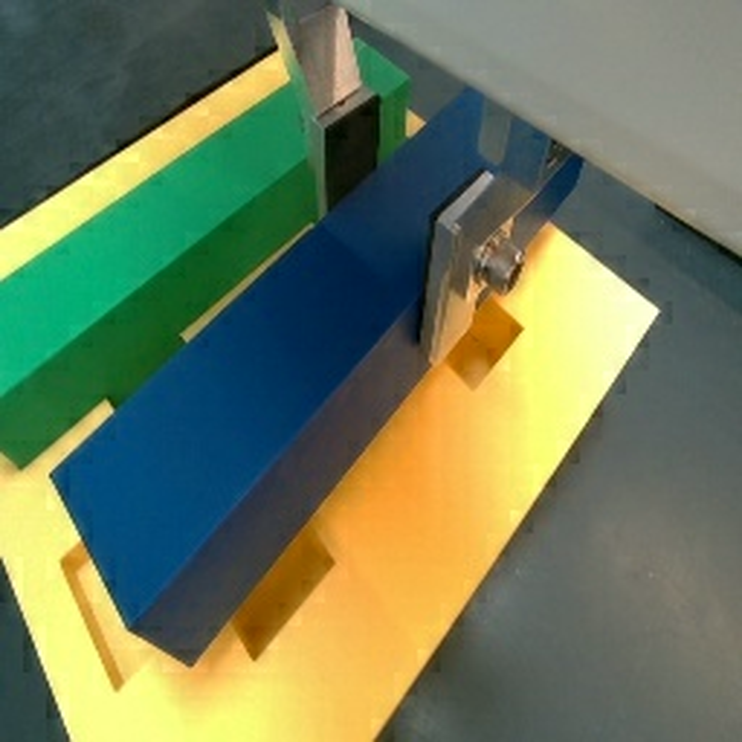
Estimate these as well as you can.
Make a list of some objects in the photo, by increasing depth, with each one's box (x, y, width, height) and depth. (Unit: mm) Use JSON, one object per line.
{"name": "yellow board", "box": [0, 229, 655, 513], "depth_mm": 137}
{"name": "green rectangular block", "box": [0, 43, 409, 424], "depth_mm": 154}

